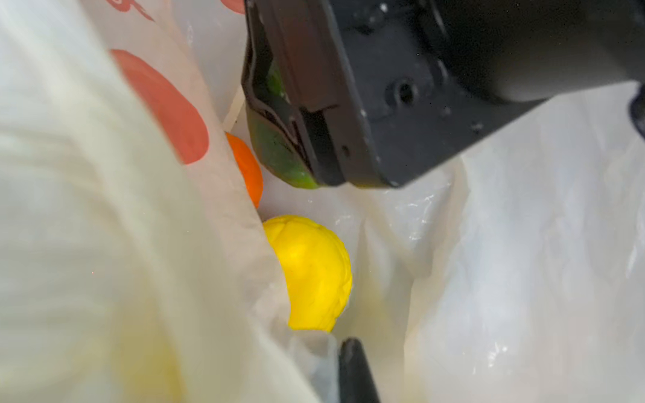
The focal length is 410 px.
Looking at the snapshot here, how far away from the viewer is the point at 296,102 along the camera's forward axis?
0.305 feet

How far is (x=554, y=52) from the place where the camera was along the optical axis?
6.8cm

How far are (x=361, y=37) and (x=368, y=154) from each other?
0.022 metres

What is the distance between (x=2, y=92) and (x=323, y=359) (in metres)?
0.065

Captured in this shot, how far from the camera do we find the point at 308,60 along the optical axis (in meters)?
0.083

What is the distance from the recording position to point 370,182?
0.085 metres

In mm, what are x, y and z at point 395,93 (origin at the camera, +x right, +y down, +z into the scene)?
(15, -21, 81)

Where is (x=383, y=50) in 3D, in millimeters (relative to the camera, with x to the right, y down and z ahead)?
(12, -29, 79)

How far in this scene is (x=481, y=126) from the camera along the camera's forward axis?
0.091 m

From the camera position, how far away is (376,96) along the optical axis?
0.259 feet

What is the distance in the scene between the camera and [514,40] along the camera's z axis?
0.070m

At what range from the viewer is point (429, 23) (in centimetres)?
8.0

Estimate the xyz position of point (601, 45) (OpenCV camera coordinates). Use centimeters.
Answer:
(4.6, -2.4, 6.2)

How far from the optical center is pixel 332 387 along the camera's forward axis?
0.078 m
